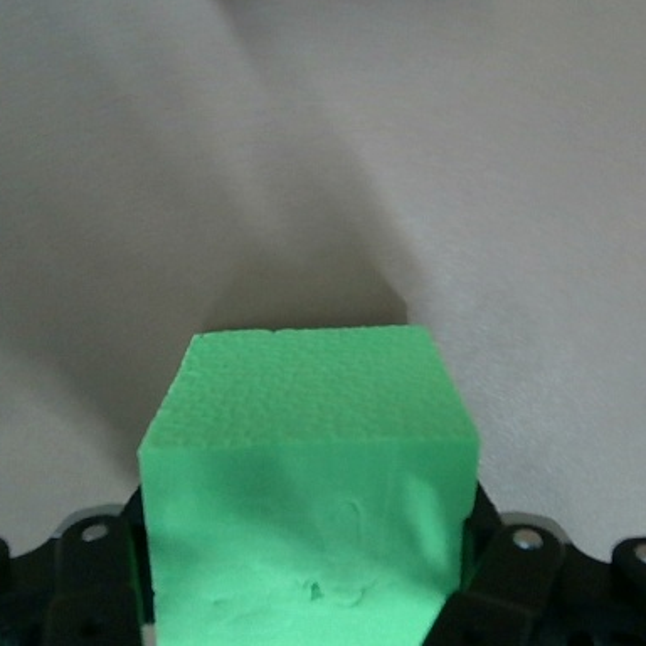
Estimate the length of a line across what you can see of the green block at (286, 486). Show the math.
True span ≈ 5.9 cm
Endpoints: (143, 486), (475, 486)
Apparent span = 475 - 143 = 332 px
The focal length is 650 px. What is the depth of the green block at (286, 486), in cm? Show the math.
Depth = focal length × true span / apparent span = 650 × 5.9 / 332 = 11.6 cm
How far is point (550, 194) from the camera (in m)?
0.174
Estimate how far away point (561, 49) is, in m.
0.165
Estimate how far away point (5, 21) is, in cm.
14.4
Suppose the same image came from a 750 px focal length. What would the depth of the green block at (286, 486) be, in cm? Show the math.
Depth = focal length × true span / apparent span = 750 × 5.9 / 332 = 13.3 cm
